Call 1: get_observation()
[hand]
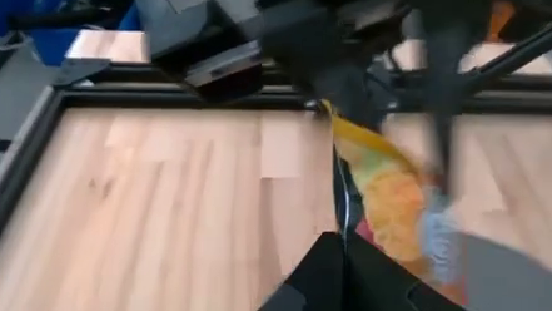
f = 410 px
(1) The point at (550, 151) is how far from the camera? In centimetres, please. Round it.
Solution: 50 cm.
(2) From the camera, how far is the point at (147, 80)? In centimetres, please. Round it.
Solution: 56 cm.
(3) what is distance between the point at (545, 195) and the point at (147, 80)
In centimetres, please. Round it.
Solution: 52 cm.
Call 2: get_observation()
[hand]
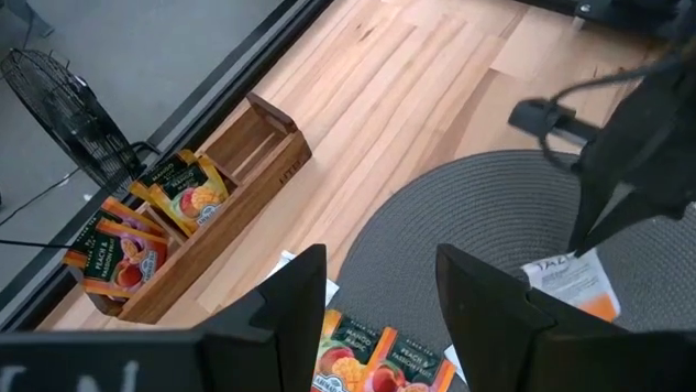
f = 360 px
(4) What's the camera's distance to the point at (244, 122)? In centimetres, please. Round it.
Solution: 39 cm.
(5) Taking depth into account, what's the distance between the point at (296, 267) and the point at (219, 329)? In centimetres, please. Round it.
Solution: 3 cm.
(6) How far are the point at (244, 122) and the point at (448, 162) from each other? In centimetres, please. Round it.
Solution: 22 cm.
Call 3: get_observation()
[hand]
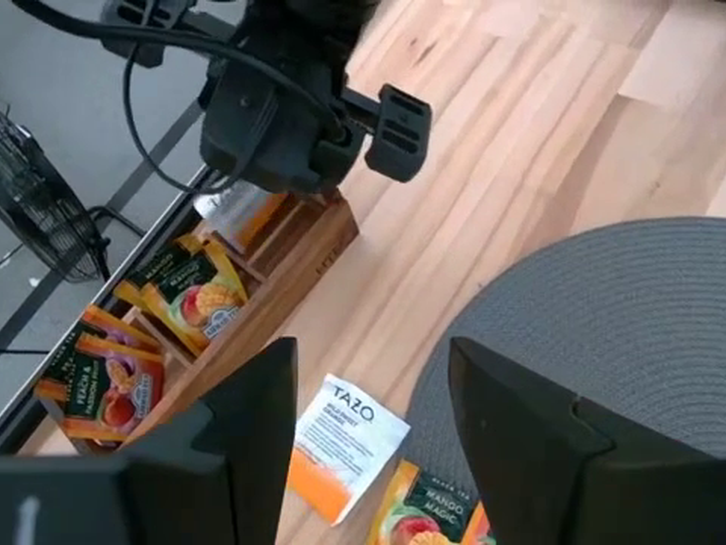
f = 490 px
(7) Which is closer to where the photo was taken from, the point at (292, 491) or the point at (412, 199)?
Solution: The point at (292, 491).
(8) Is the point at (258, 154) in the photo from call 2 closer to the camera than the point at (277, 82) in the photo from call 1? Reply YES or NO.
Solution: YES.
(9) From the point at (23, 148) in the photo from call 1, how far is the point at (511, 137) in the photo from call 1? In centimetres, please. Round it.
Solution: 59 cm.
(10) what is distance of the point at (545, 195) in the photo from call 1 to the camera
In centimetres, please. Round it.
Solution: 45 cm.
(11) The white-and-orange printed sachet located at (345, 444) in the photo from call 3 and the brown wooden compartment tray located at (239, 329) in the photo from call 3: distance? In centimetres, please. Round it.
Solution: 10 cm.
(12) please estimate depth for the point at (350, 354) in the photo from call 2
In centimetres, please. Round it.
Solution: 30 cm.
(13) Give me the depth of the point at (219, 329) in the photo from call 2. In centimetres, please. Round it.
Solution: 6 cm.
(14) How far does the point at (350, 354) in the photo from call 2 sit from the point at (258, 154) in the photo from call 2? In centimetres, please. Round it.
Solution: 23 cm.
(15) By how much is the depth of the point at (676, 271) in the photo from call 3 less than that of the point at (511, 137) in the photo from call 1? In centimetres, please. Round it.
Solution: 18 cm.
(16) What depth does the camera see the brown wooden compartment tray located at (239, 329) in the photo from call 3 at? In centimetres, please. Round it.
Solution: 33 cm.
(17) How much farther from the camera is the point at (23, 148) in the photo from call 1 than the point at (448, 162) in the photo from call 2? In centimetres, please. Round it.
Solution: 9 cm.
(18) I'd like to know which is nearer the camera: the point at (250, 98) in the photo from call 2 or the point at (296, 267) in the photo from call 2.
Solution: The point at (296, 267) in the photo from call 2.
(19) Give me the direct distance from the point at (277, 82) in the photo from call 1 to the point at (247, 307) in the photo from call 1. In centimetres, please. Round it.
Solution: 32 cm.
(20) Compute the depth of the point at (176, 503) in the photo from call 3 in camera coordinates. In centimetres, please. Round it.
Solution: 4 cm.
